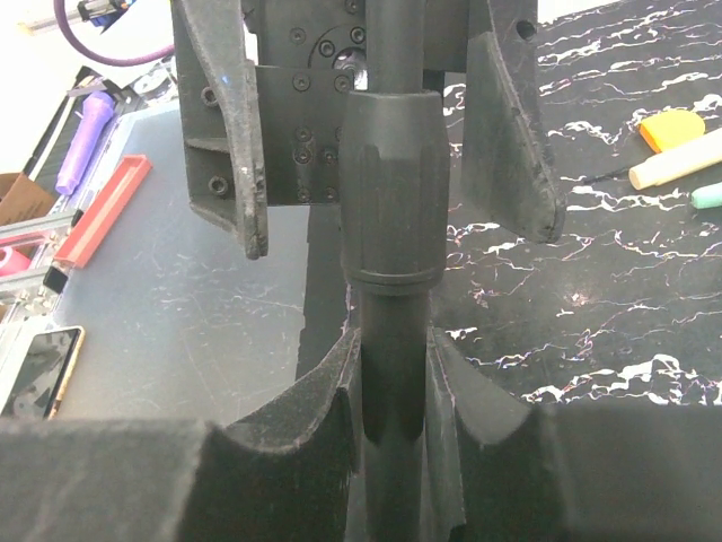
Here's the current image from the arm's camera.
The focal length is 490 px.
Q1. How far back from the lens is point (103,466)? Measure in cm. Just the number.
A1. 3.3

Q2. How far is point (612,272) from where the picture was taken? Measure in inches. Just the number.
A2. 18.5

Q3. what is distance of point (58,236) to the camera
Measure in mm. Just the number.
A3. 786

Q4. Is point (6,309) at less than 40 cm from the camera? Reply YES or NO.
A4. NO

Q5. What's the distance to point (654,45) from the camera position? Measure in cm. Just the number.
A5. 62.6

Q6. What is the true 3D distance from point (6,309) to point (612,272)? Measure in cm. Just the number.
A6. 84.1

